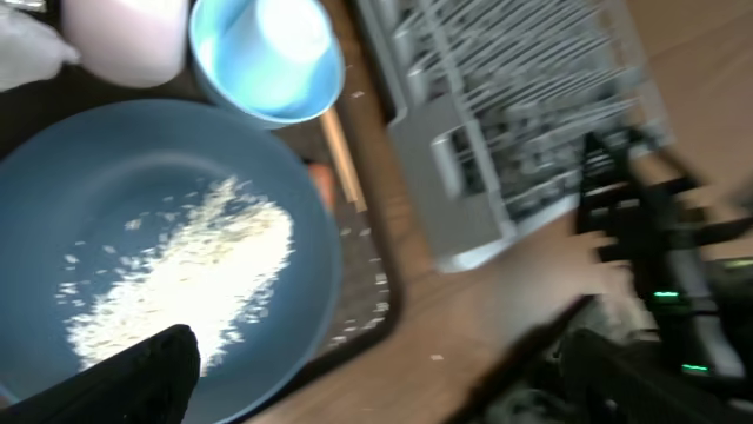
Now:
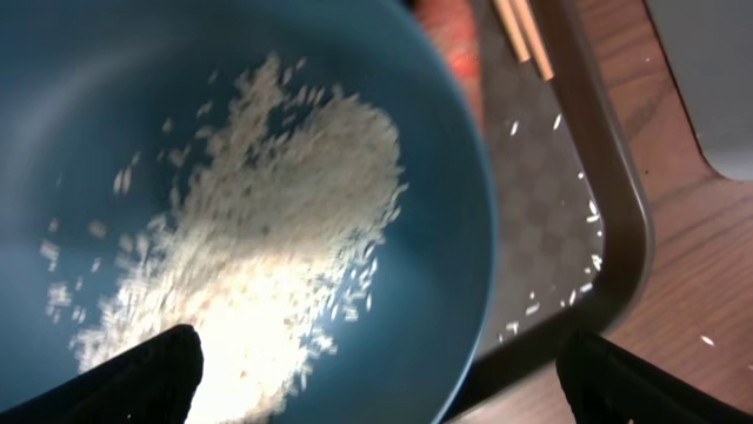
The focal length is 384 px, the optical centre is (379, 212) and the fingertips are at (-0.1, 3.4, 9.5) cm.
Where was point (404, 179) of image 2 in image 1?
[293, 246]
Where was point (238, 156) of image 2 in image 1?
[205, 221]
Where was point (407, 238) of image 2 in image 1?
[291, 277]
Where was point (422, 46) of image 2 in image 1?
[315, 186]
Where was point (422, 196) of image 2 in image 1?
[302, 255]
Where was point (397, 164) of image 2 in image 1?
[290, 238]
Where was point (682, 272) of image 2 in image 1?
[423, 320]
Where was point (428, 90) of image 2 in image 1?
[312, 205]
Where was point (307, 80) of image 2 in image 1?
[249, 191]
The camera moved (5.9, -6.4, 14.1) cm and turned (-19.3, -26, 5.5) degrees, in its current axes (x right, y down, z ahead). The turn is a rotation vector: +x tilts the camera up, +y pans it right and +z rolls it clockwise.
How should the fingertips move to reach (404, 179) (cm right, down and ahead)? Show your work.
Same point in image 1: (293, 246)
Lens distortion: small
With the camera's turn undone = (293, 246) rotated by (19.3, 26, -5.5) degrees = (469, 112)
Parallax in y = 112 - 179 = -67 px
Pixels from centre = 112 - 212 = -100 px
Depth = (focal length * move down - pixels from centre * move ahead) / parallax = (384 * (-6.4) - (-100) * 14.1) / (-67) = (-2457.6 - (-1410)) / (-67) = -1047.6 / (-67) = 15.6 cm
Right of the camera = (x - centre x) * depth / focal length = (404 - 379) * 15.6 / 384 = 1.0 cm
Down from the camera = (y - centre y) * depth / focal length = (179 - 212) * 15.6 / 384 = -1.3 cm
Offset = (right, down, depth) - fingertips = (1.0, -1.3, 15.6) - (-0.1, 3.4, 9.5) = (1.1, -4.7, 6.1) cm
Between the fingers? no
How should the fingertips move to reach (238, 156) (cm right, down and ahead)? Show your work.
Same point in image 1: (205, 221)
Lens distortion: small
With the camera's turn undone = (205, 221) rotated by (19.3, 26, -5.5) degrees = (383, 99)
Parallax in x = 383 - 238 = 145 px
Pixels from centre = 383 - 379 = 4 px
Depth = (focal length * move right - pixels from centre * move ahead) / parallax = (384 * 5.9 - 4 * 14.1) / 145 = (2265.6 - 56.4) / 145 = 2209.2 / 145 = 15.2 cm
Right of the camera = (x - centre x) * depth / focal length = (238 - 379) * 15.2 / 384 = -5.6 cm
Down from the camera = (y - centre y) * depth / focal length = (156 - 212) * 15.2 / 384 = -2.2 cm
Offset = (right, down, depth) - fingertips = (-5.6, -2.2, 15.2) - (-0.1, 3.4, 9.5) = (-5.5, -5.6, 5.7) cm
Between the fingers? no
